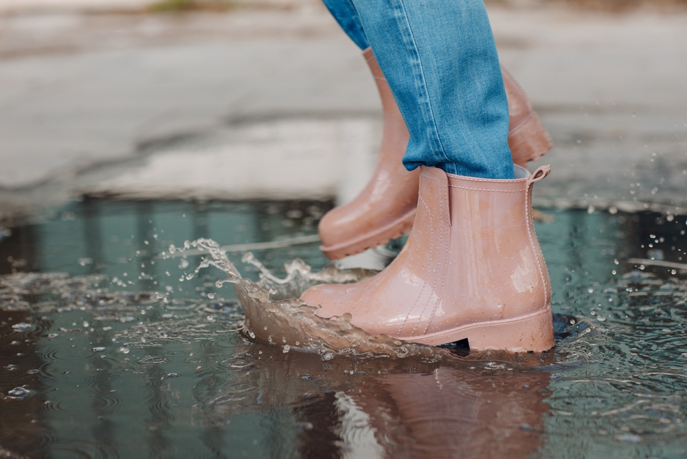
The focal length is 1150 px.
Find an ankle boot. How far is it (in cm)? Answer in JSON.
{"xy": [459, 271], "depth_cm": 126.5}
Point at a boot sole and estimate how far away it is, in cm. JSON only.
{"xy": [501, 334], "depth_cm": 125.8}
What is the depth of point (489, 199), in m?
1.239
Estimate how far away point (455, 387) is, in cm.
117.9
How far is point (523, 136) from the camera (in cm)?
142.0
